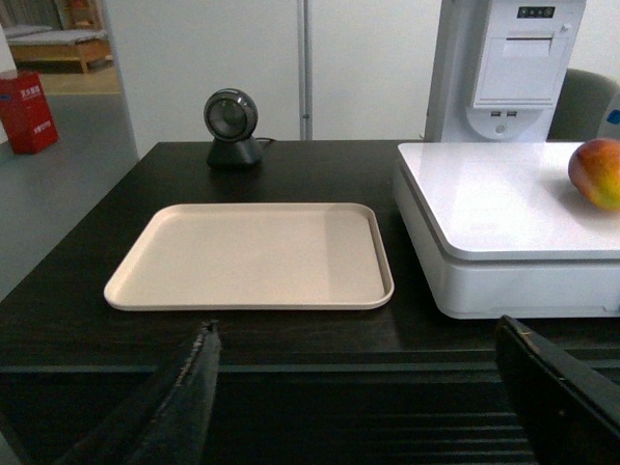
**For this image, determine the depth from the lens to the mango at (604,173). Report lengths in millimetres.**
~386 mm.

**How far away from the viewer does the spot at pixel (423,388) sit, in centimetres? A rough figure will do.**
~39 cm.

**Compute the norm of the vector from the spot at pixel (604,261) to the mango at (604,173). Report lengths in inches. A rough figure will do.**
~3 in.

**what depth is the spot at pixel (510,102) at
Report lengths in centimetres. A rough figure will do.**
~60 cm.

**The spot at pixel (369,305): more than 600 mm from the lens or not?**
No.

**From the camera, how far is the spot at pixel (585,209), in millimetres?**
~414 mm.

